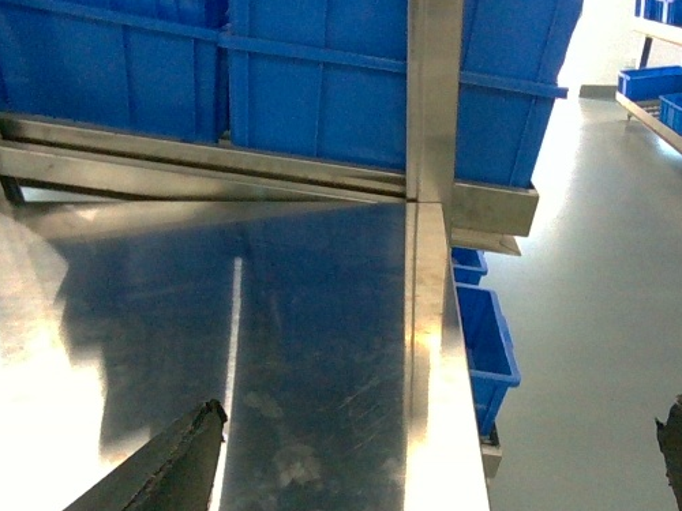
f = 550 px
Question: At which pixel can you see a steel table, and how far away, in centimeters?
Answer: column 310, row 364, 45.4 centimeters

